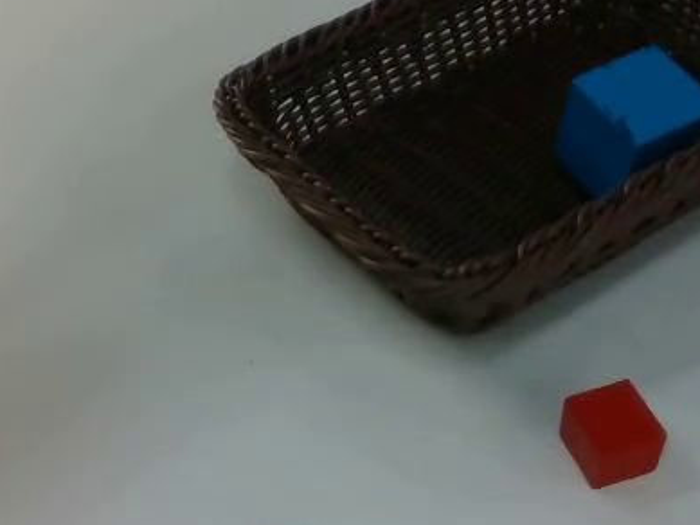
Prompt: Measured horizontally, which side edge of the photo is a shorter distance from the blue block at (637,108): right or left?
Response: right

Prompt: If a crop mistakenly cut the red block at (610,430) out of the photo, which half was kept, right or left?
Response: left

